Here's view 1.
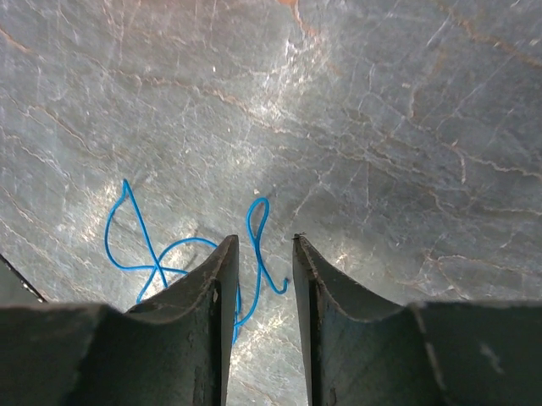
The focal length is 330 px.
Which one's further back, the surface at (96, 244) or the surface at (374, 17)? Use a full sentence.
Between the surface at (96, 244) and the surface at (374, 17), the more distant from the lens is the surface at (96, 244).
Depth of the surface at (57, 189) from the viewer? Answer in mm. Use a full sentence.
The camera sees the surface at (57, 189) at a depth of 230 mm.
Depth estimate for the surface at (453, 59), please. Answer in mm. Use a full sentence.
The distance from the camera to the surface at (453, 59) is 121 mm.
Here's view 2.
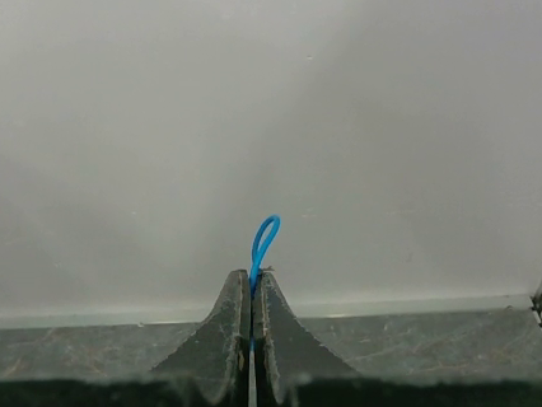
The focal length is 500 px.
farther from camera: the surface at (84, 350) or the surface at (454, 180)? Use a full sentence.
As for the surface at (84, 350) and the surface at (454, 180), the farther away is the surface at (84, 350).
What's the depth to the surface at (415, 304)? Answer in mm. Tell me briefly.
The depth of the surface at (415, 304) is 753 mm.
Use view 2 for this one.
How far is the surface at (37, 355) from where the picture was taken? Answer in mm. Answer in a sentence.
The distance between the camera and the surface at (37, 355) comes out to 721 mm.
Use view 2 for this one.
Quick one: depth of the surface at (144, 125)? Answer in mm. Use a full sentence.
The z-distance from the camera to the surface at (144, 125) is 566 mm.
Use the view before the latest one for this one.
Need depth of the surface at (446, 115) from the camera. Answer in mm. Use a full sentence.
The surface at (446, 115) has a depth from the camera of 127 mm.
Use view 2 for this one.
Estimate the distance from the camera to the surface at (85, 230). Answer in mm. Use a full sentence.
In camera coordinates, the surface at (85, 230) has a depth of 673 mm.
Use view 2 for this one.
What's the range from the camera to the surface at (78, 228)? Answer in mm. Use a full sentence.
From the lens, the surface at (78, 228) is about 670 mm away.
